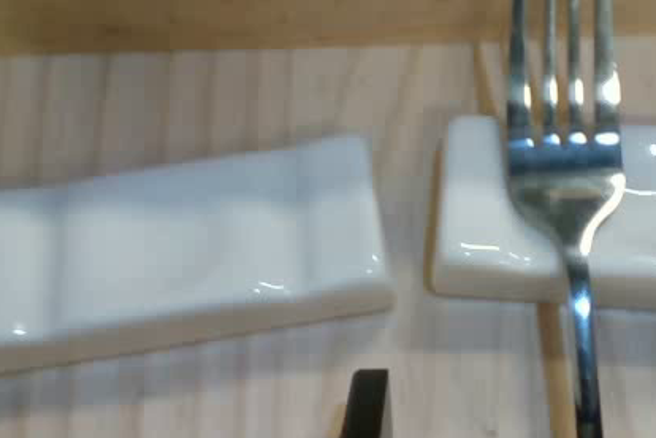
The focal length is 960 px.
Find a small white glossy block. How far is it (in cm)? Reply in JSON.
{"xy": [160, 257], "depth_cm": 22.9}
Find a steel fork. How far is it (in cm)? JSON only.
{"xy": [566, 167], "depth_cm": 22.3}
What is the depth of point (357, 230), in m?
0.23
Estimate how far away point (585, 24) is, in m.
0.23
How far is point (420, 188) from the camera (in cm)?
25.1
